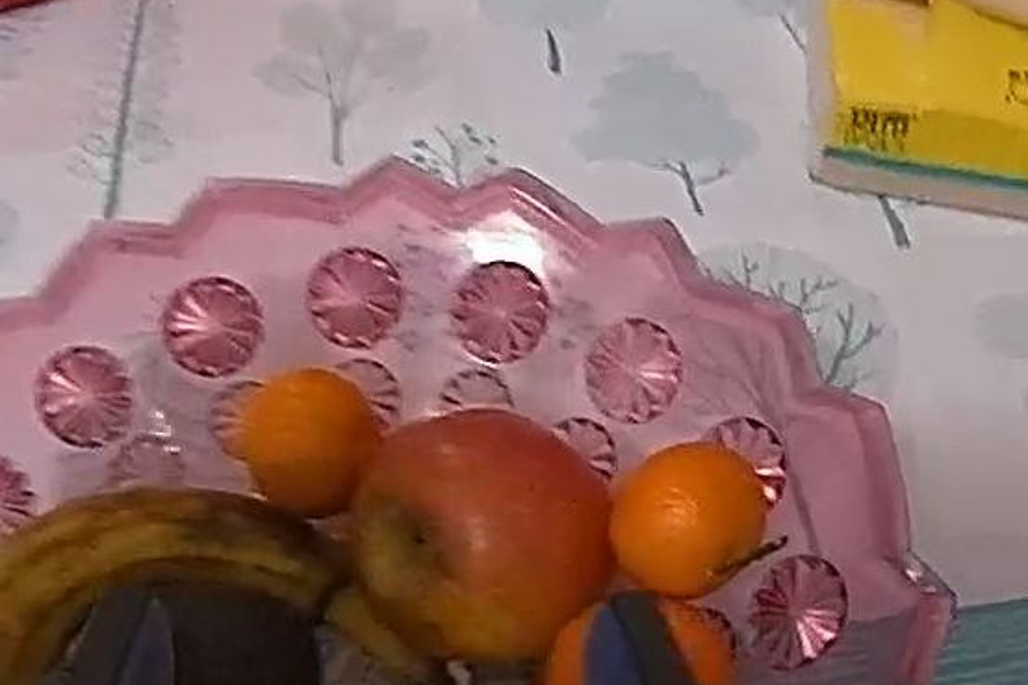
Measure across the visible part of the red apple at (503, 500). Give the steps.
Real span: about 5.8 cm
Edge pixels: (416, 626), (551, 433)
Span in the image = sqrt((551 - 416)^2 + (626 - 433)^2) = 236 px
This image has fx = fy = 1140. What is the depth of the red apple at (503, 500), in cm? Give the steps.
Depth = focal length * real span / span in the image = 1140 * 5.8 / 236 = 28.0 cm
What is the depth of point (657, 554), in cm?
26.1
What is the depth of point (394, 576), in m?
0.277
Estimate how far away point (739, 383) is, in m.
0.293
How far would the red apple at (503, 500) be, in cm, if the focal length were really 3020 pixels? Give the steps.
Depth = focal length * real span / span in the image = 3020 * 5.8 / 236 = 74.2 cm
